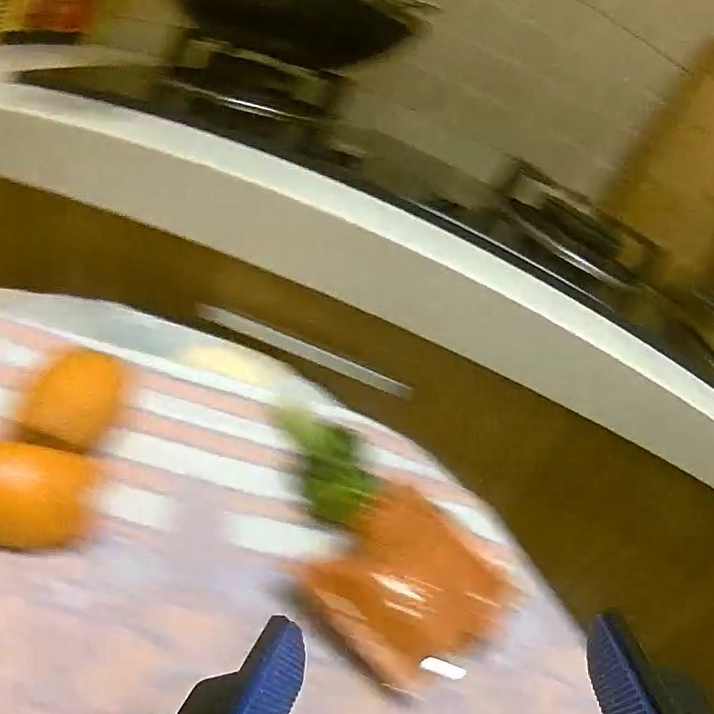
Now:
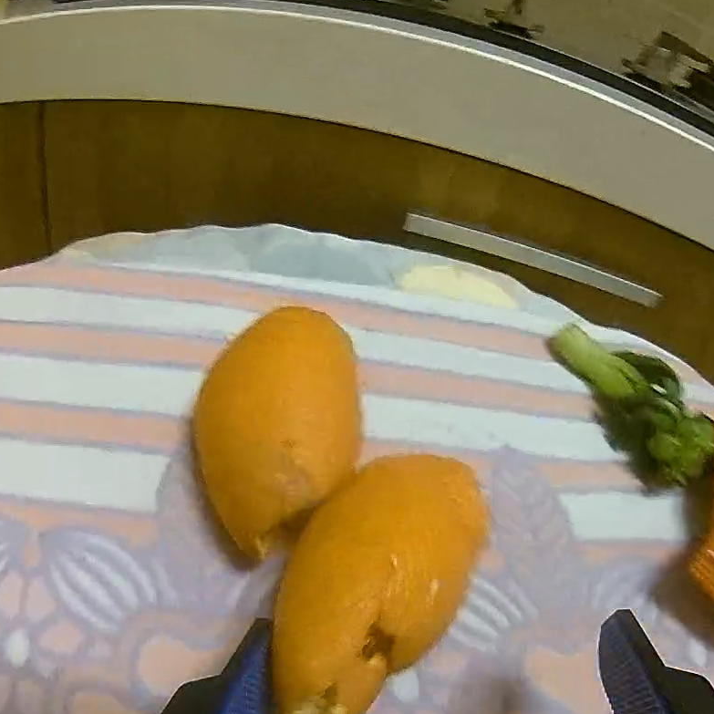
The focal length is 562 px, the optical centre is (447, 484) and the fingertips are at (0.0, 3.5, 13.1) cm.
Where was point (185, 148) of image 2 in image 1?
[69, 232]
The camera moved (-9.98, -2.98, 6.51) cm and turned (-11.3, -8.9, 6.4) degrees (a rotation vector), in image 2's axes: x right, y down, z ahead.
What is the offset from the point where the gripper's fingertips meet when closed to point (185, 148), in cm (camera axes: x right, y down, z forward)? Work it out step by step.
In image 1: (69, 232)
Lens distortion: too large to triangulate
Estimated depth: about 22.6 cm
Right of the camera: about -13.4 cm
Down from the camera: about -17.1 cm
From the fingertips = (right, down, depth) - fingertips = (-13.4, -17.1, 22.6) - (0.0, 3.5, 13.1) = (-13.4, -20.6, 9.5) cm
If I closed now, would that point be between the fingertips? no
